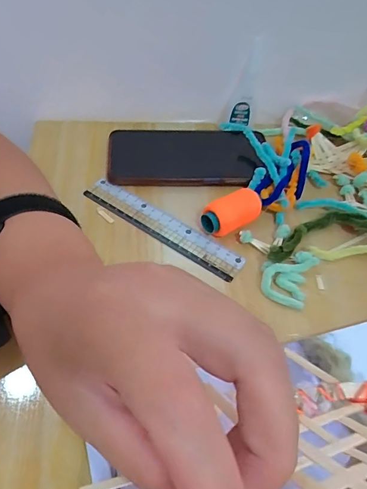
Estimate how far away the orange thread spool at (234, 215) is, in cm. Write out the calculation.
Opposite edges: (202, 226), (260, 198)
Real size parallel to the image plane ~ 5.6 cm
Apparent size = sqrt((260 - 202)**2 + (226 - 198)**2) = 64 px
Focal length ~ 380 px
Depth = focal length * real size / apparent size = 380 * 5.6 / 64 = 33.2 cm
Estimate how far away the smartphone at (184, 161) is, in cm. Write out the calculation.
Opposite edges: (107, 160), (261, 162)
Real size parallel to the image plane ~ 15.8 cm
Apparent size = sqrt((261 - 107)**2 + (162 - 160)**2) = 154 px
Depth = focal length * real size / apparent size = 380 * 15.8 / 154 = 39.0 cm
